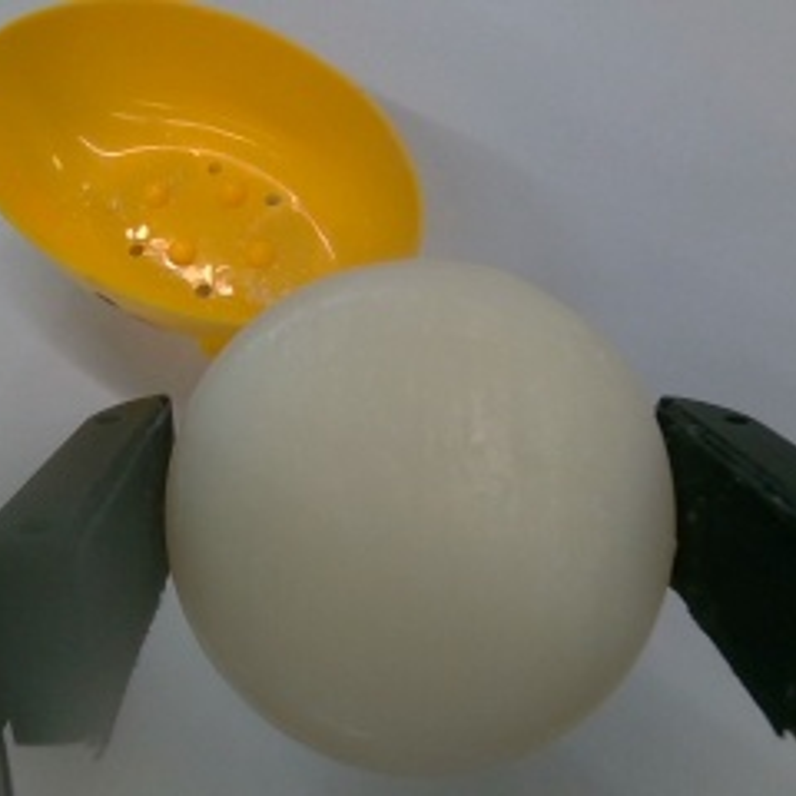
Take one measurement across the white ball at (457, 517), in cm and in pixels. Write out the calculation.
True size ≈ 5.7 cm
Endpoints: (170, 517), (671, 517)
Apparent size = 671 − 170 = 501 px
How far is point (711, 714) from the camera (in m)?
0.159
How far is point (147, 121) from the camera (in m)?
0.194
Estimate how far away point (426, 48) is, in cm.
23.7
